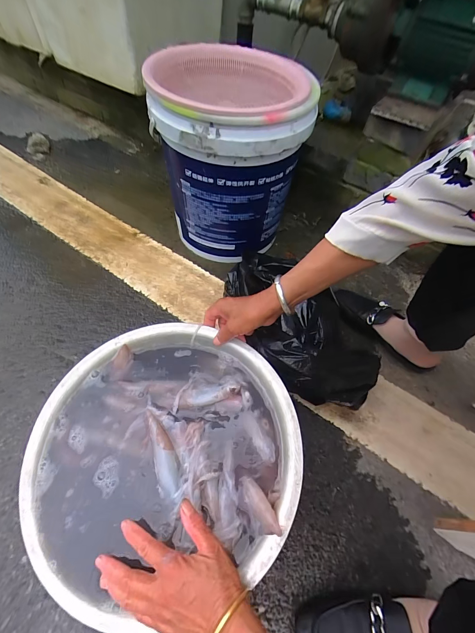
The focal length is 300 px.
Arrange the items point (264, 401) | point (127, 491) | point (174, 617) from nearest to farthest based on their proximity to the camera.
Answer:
point (174, 617) < point (127, 491) < point (264, 401)

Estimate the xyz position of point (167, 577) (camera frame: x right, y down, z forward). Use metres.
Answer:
(-0.070, 0.262, 0.297)

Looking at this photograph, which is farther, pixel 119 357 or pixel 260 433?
pixel 119 357

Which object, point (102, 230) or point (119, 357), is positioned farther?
point (102, 230)

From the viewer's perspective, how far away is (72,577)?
33.3cm

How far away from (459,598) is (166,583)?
12.01 inches

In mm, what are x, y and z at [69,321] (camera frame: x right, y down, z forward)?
(-361, 11, 638)

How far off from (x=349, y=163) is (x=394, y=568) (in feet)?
2.547

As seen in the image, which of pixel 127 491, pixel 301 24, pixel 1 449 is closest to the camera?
pixel 127 491

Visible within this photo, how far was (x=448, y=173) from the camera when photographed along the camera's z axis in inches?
11.00

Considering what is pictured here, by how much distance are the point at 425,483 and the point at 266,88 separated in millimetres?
845

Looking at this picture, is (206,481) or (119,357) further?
(119,357)

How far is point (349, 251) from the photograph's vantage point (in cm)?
35.3

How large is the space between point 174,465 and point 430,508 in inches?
16.81

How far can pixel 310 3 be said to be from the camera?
2.120 ft

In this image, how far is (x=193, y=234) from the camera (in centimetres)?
72.0

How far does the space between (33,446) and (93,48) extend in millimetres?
1022

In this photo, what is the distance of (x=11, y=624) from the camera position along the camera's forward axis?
1.251 feet

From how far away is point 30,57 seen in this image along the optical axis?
115.9 cm

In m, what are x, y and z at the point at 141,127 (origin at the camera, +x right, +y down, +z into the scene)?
(-0.327, -0.640, 1.006)

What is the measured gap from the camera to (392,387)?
603mm

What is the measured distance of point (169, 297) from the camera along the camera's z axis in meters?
0.693

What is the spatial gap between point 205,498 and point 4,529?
1.044 ft
